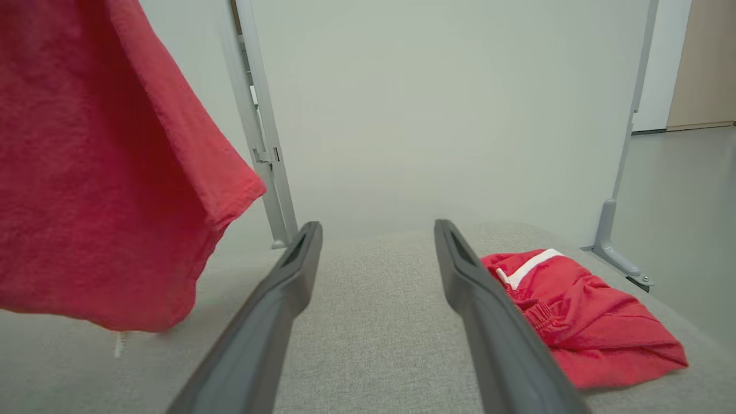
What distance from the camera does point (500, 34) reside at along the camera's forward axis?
2.166ft

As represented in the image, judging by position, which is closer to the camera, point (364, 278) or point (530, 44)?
point (364, 278)

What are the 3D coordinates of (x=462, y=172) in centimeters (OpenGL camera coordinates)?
(25.9, 9.1, -77.2)

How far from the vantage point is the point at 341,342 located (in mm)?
283

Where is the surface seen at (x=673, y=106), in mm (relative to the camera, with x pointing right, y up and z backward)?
(2578, 838, -2251)

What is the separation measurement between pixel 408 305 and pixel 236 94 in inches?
24.79

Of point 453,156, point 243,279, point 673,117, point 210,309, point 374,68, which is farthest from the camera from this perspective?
point 673,117

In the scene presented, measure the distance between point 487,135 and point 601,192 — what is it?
0.416m

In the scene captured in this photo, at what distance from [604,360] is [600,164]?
0.785m

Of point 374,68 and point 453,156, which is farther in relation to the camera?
point 453,156

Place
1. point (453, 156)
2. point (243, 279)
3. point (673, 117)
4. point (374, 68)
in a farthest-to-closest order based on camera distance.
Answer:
point (673, 117) → point (453, 156) → point (374, 68) → point (243, 279)

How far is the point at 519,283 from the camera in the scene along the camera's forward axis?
30.8cm

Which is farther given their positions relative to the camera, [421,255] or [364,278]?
[421,255]

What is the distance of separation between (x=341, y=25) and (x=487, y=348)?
0.722 m

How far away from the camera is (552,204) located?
32.59 inches

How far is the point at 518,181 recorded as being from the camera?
0.794 m

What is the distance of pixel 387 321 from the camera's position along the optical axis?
304 mm

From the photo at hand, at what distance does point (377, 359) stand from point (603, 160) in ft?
2.935

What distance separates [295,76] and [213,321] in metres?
0.551

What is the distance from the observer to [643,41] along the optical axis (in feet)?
2.259

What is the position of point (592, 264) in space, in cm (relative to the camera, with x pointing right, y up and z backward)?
(31.6, -8.2, -38.9)

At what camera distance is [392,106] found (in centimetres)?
69.9

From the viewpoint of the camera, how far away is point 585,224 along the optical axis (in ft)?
2.826
